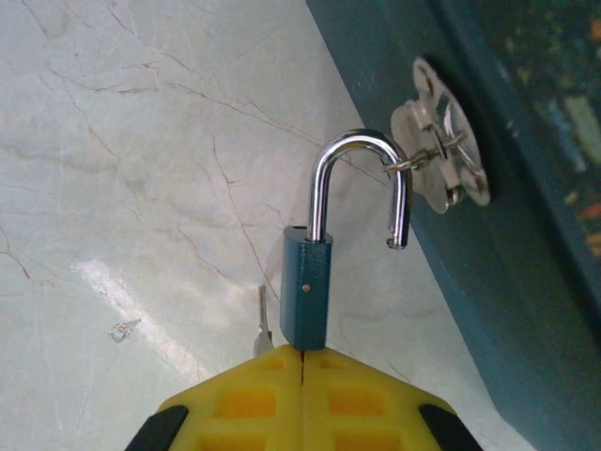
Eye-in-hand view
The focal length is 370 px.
Between the padlock @ (306,291) and point (161,263), the nearer to the camera turns out to be the padlock @ (306,291).
The real-world distance between point (57,67) and the padlock @ (306,291) is approximately 11.9 centimetres.
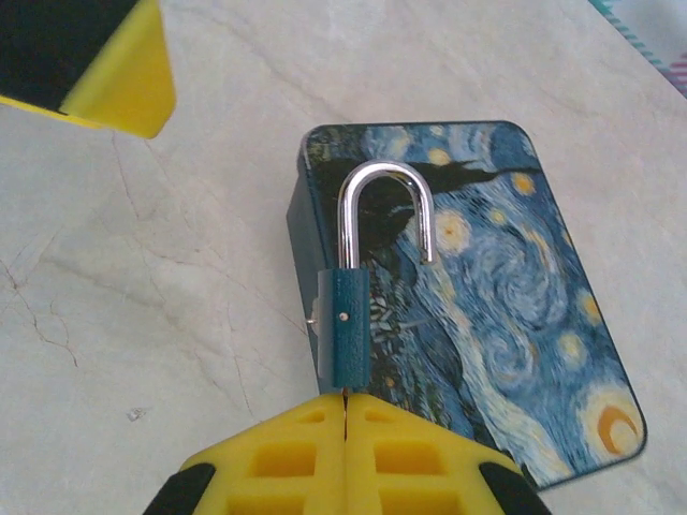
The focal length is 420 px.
Between the blue padlock @ (346,327) and the box lid @ (515,323), the nearer to the camera turns out to be the blue padlock.
The real-world distance between the box lid @ (515,323) and point (23,102) is approximately 18.6 centimetres.
